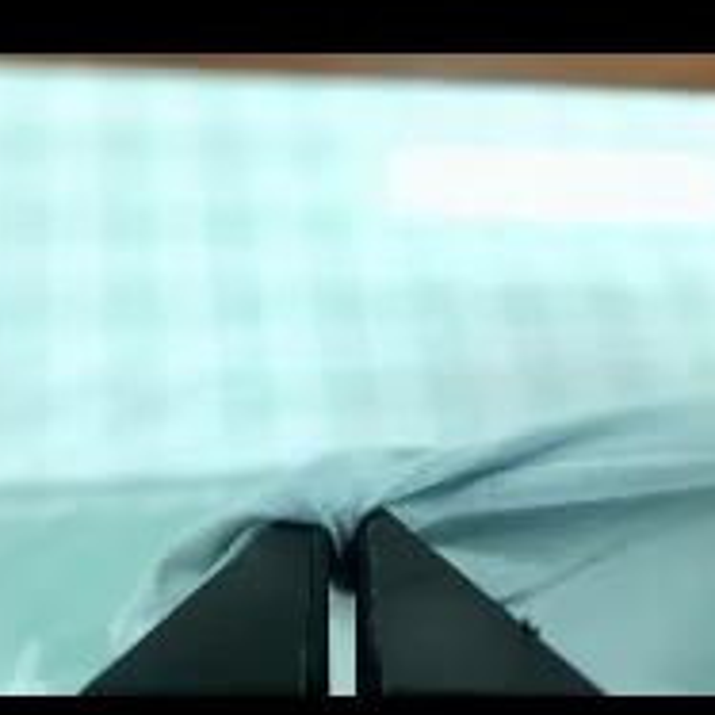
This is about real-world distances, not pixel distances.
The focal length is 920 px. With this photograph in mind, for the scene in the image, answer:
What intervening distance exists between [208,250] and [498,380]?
241 mm

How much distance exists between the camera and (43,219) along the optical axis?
0.684 meters

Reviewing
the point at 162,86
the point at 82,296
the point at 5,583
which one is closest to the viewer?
the point at 5,583

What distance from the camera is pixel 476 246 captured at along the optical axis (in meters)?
0.751

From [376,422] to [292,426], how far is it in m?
0.061

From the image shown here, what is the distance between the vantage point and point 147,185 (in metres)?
0.717

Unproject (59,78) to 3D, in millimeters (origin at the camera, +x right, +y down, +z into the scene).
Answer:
(-242, -227, 754)

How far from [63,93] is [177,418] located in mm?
303

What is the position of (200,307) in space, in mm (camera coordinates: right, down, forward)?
(-115, -36, 674)

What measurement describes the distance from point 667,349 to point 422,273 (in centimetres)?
20.7

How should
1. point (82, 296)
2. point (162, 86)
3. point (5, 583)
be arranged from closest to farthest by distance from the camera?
1. point (5, 583)
2. point (82, 296)
3. point (162, 86)

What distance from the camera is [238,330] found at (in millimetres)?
671

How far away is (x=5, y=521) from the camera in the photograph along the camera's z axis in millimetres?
576

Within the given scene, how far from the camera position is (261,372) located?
0.658 metres

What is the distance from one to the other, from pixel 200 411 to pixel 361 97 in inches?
13.09

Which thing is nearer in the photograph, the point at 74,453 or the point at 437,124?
the point at 74,453

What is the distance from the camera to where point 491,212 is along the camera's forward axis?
0.772 m

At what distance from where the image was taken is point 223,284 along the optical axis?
27.04 inches

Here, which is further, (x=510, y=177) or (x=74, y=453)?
(x=510, y=177)

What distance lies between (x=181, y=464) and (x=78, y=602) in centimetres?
11.0

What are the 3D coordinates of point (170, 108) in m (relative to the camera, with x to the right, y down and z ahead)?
(-0.154, -0.204, 0.760)

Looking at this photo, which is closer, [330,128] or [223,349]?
[223,349]

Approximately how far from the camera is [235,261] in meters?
0.699
